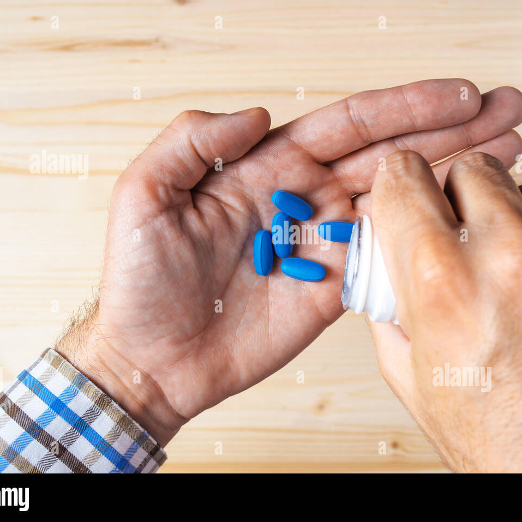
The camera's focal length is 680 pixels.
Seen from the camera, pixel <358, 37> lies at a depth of 0.377 m.
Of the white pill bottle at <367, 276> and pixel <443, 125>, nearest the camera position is the white pill bottle at <367, 276>.
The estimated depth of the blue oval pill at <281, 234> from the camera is 0.312 m.
